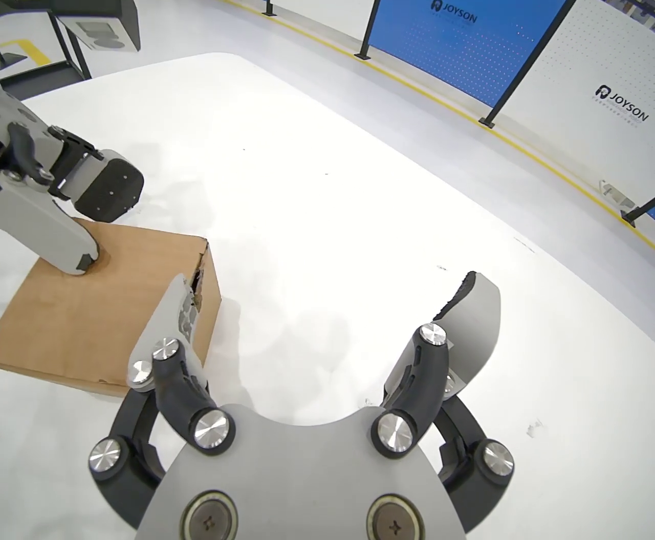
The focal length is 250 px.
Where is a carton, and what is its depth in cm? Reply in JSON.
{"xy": [102, 306], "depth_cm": 12.0}
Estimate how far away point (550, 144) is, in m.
1.761
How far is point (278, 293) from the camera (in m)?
0.218
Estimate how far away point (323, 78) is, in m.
1.979
